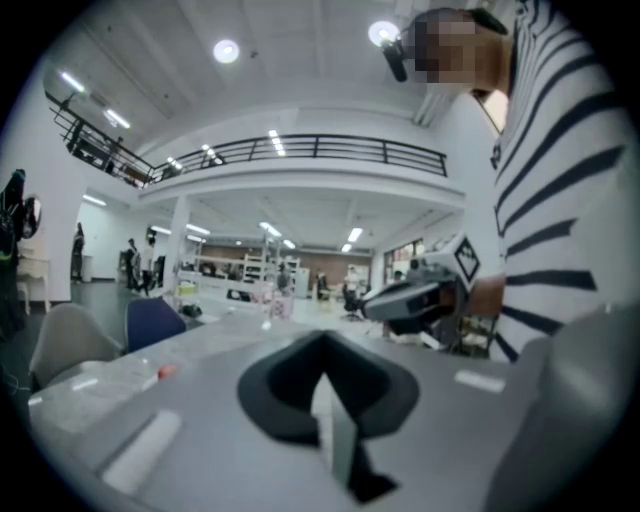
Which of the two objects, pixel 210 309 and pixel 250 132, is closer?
pixel 210 309

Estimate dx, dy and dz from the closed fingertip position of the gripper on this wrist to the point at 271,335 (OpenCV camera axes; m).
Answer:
(-0.274, 0.376, 0.626)

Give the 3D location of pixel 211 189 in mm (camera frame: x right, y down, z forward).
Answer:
(-1935, -1179, 2197)

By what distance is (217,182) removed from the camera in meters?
2.201

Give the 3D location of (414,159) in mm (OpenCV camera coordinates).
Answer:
(1806, -1870, 2347)

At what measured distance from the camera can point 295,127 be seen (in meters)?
2.695

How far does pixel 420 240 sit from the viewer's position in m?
3.630

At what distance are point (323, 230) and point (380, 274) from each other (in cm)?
301.9

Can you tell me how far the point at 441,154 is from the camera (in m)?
2.255

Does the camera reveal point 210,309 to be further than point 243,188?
Yes

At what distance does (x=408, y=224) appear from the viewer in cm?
392.8

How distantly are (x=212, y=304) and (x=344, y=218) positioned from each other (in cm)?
380.5

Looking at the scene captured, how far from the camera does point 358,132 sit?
8.485 ft

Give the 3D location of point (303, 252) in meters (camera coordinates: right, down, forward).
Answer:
(-0.801, -0.160, 6.852)

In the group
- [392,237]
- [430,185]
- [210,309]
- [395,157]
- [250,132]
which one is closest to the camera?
[430,185]

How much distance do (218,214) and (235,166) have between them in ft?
8.354

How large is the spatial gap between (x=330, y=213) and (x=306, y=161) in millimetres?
1768

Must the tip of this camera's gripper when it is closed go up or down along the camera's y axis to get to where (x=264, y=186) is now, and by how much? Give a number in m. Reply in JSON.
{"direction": "up", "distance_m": 1.130}

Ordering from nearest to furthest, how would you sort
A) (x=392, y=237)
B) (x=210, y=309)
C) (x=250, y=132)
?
(x=210, y=309), (x=250, y=132), (x=392, y=237)

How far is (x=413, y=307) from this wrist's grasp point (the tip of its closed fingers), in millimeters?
120

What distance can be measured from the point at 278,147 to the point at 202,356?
3.235 metres

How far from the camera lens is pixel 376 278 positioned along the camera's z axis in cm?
613.0

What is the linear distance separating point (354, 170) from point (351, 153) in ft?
2.260

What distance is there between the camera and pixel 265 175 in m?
2.151

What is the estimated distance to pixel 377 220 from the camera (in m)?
3.946

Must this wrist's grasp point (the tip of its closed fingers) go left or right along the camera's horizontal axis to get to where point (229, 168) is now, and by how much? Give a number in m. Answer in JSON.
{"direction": "left", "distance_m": 1.585}

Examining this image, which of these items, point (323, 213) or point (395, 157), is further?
point (323, 213)
